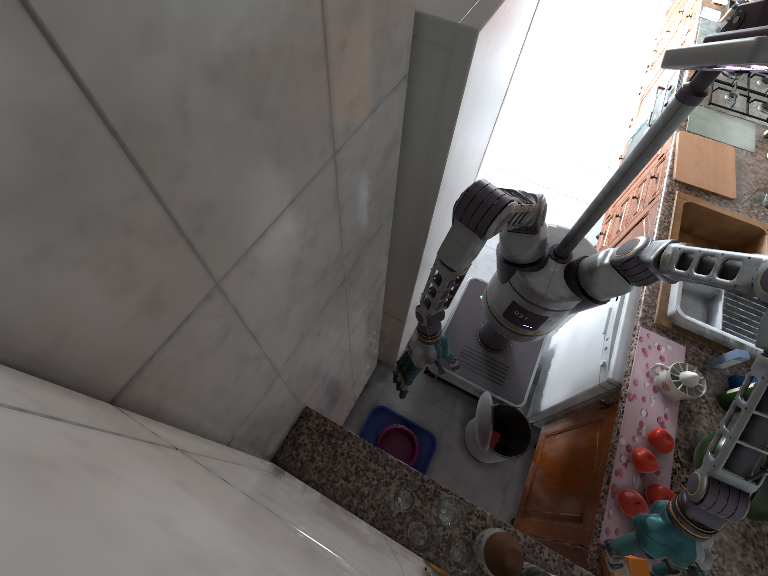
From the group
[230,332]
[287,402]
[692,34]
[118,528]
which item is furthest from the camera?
[692,34]

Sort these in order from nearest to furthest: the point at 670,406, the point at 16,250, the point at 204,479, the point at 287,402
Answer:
1. the point at 16,250
2. the point at 204,479
3. the point at 287,402
4. the point at 670,406

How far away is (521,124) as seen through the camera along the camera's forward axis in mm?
3423

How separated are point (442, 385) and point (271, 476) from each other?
5.387 ft

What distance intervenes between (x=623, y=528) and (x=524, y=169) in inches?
106.92

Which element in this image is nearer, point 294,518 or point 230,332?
point 294,518

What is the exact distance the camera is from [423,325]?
1179 millimetres

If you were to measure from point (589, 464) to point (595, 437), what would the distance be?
0.104 meters

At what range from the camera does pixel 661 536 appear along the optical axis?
80.5 cm

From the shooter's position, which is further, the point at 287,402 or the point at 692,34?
the point at 692,34

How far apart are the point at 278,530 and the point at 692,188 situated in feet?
7.631

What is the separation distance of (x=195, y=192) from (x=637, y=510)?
136.6 centimetres

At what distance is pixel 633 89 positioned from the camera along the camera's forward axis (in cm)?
380.3

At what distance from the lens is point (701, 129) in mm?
2047

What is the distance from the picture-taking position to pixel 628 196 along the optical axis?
234.6 centimetres

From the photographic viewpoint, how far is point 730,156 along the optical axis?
1924 mm

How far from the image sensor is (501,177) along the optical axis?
3.062 metres

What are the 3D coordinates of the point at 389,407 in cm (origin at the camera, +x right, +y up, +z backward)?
(3.1, -68.4, -209.5)

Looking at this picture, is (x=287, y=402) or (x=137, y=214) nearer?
(x=137, y=214)

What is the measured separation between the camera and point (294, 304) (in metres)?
0.684

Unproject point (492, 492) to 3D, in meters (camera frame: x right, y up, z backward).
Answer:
(0.566, -1.066, -1.909)

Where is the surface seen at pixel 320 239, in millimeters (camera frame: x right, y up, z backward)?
(-114, 87, -660)

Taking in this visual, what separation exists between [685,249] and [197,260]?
112.9cm
